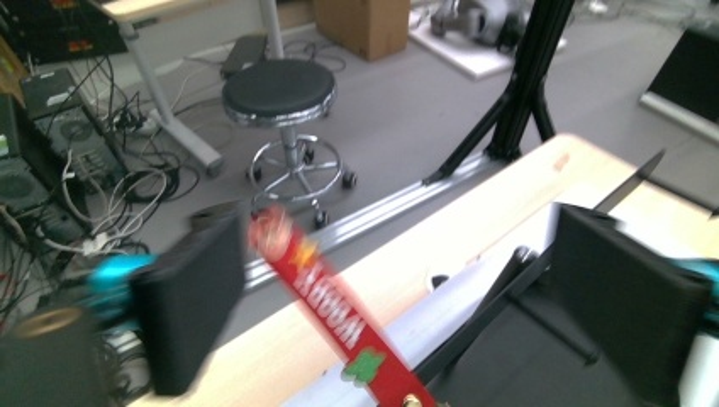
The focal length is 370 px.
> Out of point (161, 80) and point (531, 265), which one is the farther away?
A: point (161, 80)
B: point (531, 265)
A
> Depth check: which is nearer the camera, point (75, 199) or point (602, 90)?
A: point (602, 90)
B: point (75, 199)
B
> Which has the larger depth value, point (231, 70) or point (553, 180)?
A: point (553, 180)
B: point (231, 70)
B
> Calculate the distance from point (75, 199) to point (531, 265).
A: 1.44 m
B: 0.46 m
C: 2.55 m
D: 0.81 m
A
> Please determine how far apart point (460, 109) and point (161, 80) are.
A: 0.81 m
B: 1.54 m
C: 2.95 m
B
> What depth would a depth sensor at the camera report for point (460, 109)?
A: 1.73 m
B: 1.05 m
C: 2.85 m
A
